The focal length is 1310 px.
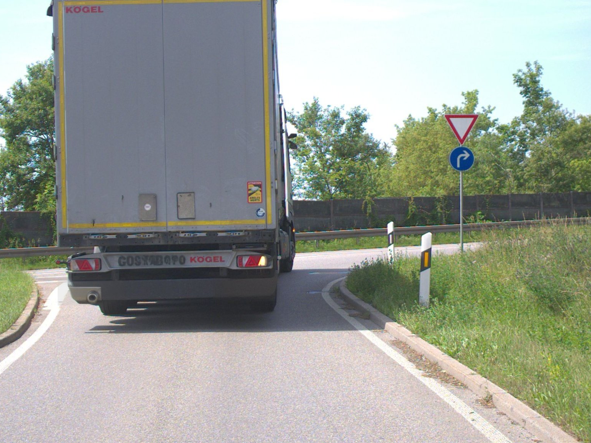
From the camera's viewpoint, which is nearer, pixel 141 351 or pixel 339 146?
pixel 141 351

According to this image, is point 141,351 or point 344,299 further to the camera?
point 344,299

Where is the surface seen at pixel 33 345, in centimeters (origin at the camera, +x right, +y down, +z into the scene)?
(-278, 130, 1387)

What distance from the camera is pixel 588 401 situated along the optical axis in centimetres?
844

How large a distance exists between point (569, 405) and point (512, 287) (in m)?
7.72

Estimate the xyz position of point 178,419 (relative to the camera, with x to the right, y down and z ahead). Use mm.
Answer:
(-803, 1354, 8994)

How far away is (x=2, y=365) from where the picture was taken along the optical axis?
12.1 metres

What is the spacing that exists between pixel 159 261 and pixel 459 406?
627 cm

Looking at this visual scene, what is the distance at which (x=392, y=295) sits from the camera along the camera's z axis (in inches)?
693

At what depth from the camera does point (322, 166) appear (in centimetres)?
5440

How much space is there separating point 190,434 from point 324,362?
12.9ft

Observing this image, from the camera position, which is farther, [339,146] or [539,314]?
[339,146]

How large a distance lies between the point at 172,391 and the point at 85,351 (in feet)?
14.1

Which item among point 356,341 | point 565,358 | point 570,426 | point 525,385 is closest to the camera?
point 570,426

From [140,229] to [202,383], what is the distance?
13.7 feet

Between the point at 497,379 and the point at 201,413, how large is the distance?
2364 millimetres

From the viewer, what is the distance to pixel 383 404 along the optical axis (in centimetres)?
961

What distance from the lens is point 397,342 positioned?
1390 cm

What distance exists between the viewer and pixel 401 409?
371 inches

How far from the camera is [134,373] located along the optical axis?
11417 millimetres

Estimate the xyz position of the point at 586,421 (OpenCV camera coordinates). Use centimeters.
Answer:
(179, 122, 805)

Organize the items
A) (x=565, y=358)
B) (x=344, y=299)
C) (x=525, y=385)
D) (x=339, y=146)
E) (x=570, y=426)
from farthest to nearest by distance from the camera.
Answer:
(x=339, y=146) > (x=344, y=299) > (x=565, y=358) > (x=525, y=385) > (x=570, y=426)

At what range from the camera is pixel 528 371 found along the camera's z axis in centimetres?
1005
